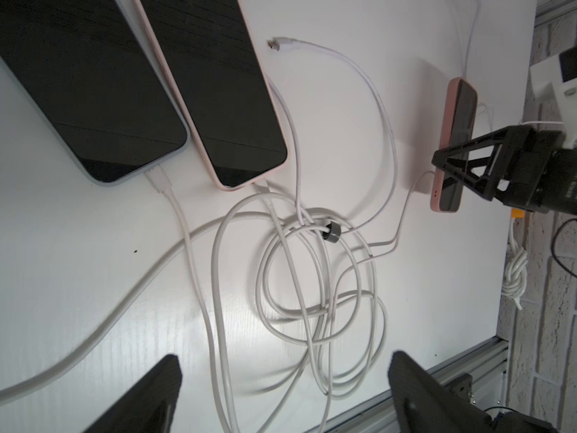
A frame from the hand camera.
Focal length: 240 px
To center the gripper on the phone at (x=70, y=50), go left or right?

Left, as far as I can tell.

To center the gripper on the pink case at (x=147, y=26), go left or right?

Left, as far as I can tell.

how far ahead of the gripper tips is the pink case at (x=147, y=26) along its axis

Approximately 14.3 cm.

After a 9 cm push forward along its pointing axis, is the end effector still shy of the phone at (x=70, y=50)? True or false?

true

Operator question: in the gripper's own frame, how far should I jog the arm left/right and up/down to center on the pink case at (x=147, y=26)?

Move 9.6 cm to the left and 12.6 cm up.

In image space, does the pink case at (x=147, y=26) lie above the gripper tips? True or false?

True.

